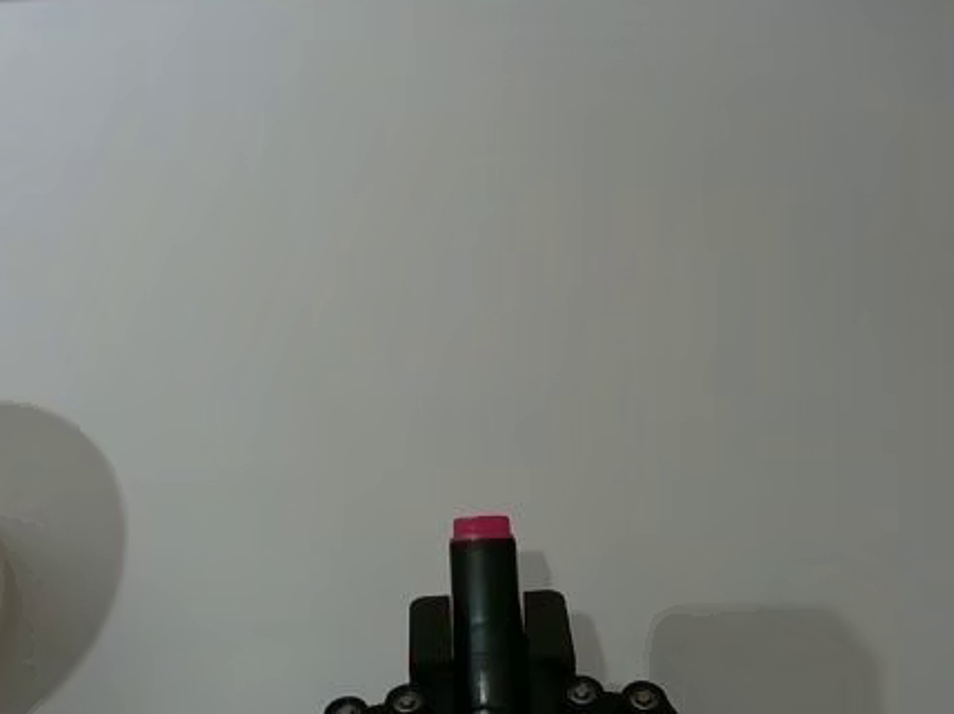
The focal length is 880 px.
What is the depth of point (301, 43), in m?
0.352
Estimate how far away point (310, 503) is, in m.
0.277
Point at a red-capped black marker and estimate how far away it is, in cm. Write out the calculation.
Position in the image: (488, 639)
Edges: (454, 657), (525, 653)
Size in the image = √((525 − 454)² + (657 − 653)²) = 71 px
Real size ≈ 1.2 cm
Depth = focal length × real size / size in the image = 880 × 1.2 / 71 = 14.9 cm
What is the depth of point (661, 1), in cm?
35.1
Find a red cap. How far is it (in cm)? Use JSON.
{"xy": [499, 526], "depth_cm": 16.7}
